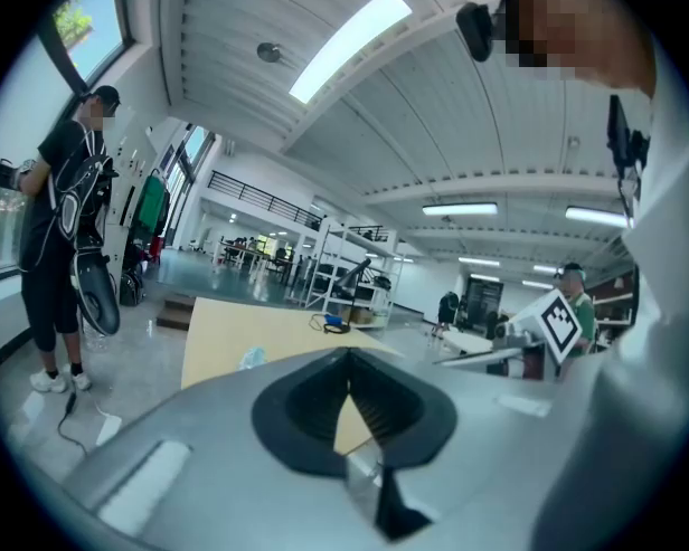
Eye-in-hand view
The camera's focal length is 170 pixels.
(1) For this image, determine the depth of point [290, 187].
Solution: 5.04 m
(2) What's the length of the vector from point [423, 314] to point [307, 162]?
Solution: 5.38 m
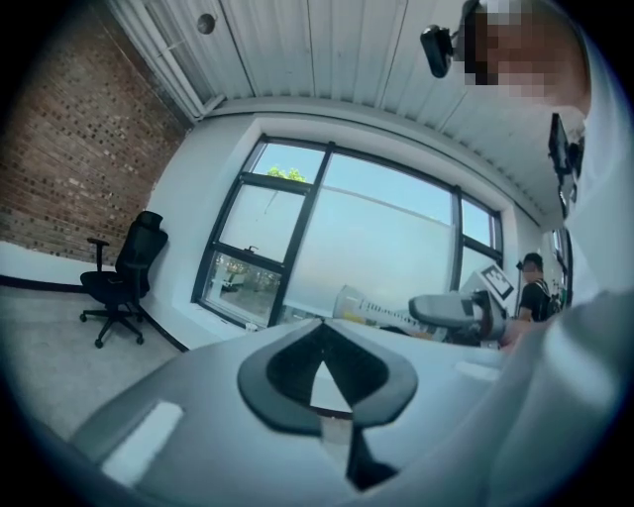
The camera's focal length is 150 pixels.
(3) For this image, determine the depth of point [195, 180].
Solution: 1.20 m
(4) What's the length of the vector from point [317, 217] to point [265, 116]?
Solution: 1.35 m
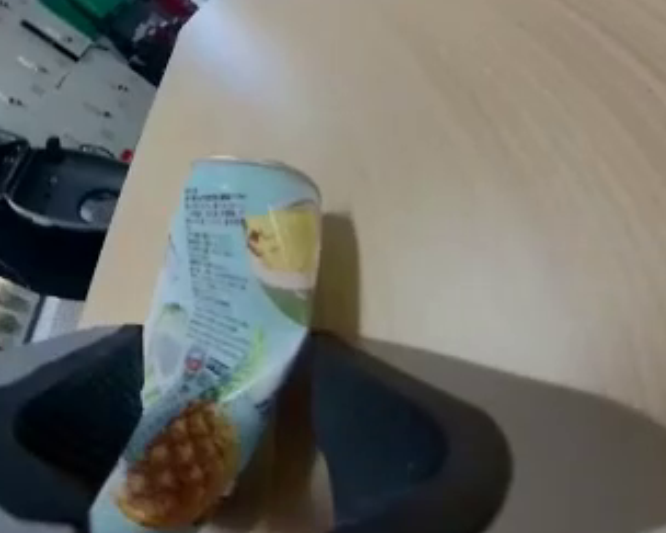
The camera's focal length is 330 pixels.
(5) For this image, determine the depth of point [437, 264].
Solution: 0.11 m
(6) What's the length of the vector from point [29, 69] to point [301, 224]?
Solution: 1.81 m
